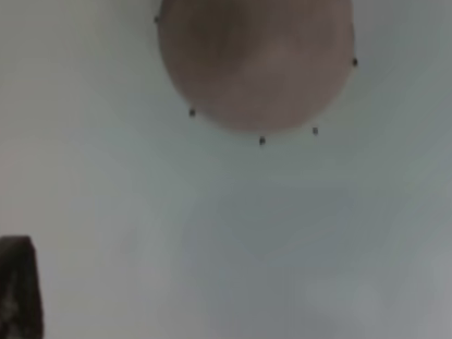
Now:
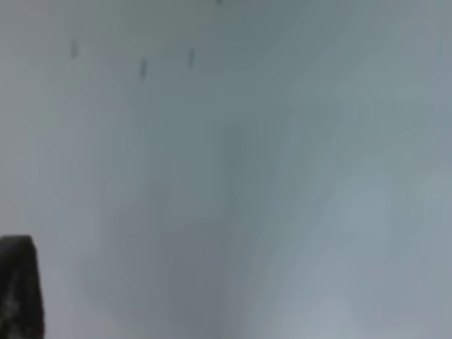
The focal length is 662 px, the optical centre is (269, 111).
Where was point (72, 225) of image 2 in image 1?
[166, 293]
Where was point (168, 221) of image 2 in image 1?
[272, 296]
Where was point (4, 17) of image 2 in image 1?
[124, 63]
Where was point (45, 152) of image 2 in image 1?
[147, 209]
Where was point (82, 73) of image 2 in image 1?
[199, 126]
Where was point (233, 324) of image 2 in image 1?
out of view
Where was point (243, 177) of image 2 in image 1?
[360, 250]
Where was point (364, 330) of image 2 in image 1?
out of view
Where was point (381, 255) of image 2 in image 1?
out of view
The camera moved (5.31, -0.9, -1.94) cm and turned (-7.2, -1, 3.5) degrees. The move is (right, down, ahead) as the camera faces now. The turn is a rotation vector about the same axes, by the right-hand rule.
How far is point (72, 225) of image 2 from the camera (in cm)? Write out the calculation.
Same point in image 1: (166, 293)
Lens distortion: small
Corrected for the turn = (166, 293) rotated by (7.2, 1, -3.5) degrees = (189, 211)
Disparity in x = 189 - 72 = 117 px
Pixels from centre = 189 - 269 = -80 px
Depth = (focal length · move right - pixels from centre · move ahead) / disparity = (662 · 5.31 - (-80) · (-1.94)) / 117 = (3515.22 - 155.2) / 117 = 3360.02 / 117 = 28.7 cm
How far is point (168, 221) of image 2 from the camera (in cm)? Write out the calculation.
Same point in image 1: (272, 296)
Lens distortion: small
Corrected for the turn = (272, 296) rotated by (7.2, 1, -3.5) degrees = (292, 208)
Disparity in x = 292 - 168 = 124 px
Pixels from centre = 292 - 269 = 23 px
Depth = (focal length · move right - pixels from centre · move ahead) / disparity = (662 · 5.31 - 23 · (-1.94)) / 124 = (3515.22 - (-44.62)) / 124 = 3559.84 / 124 = 28.7 cm
